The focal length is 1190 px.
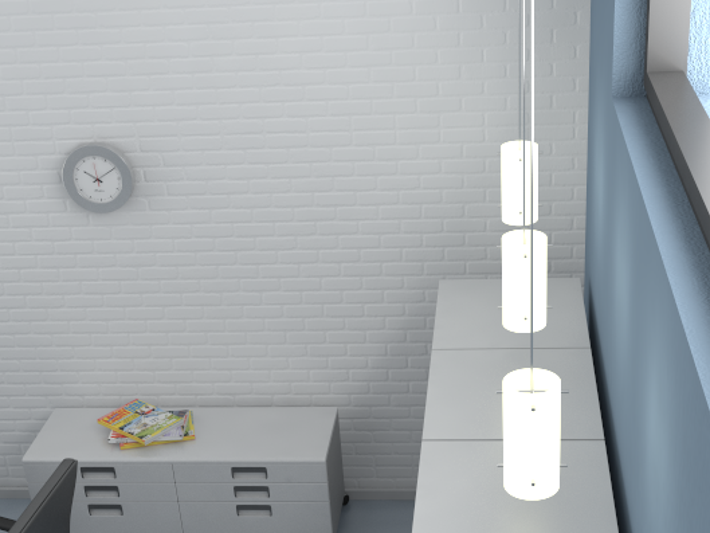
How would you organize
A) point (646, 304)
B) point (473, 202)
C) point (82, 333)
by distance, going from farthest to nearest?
1. point (82, 333)
2. point (473, 202)
3. point (646, 304)

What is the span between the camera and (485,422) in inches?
137

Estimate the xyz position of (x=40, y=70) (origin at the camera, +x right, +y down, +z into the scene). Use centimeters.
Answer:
(-119, -74, 458)

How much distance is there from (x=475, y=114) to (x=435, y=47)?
0.95 ft

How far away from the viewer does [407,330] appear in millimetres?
4851

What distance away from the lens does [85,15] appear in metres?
4.48

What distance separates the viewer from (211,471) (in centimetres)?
467

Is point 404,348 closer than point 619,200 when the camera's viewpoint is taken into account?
No

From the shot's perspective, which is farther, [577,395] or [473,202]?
[473,202]

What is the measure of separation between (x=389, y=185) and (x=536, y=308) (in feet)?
4.98

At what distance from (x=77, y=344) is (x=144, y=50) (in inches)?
51.6

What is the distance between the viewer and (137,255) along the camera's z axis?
4.85m

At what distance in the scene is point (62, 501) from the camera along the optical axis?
3.78 metres

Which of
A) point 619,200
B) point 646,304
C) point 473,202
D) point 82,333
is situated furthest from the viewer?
point 82,333

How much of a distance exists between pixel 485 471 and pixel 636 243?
0.81 m

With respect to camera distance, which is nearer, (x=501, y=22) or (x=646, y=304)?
(x=646, y=304)

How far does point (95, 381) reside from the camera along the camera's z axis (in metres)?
5.11

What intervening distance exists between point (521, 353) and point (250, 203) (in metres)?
1.37

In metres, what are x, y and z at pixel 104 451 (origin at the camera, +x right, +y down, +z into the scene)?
(-1.01, 0.74, 4.76)

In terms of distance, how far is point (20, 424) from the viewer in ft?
17.2

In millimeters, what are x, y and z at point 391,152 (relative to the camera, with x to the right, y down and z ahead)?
(139, -431, 4564)

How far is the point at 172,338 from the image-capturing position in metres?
4.98

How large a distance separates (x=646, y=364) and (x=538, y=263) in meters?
0.58
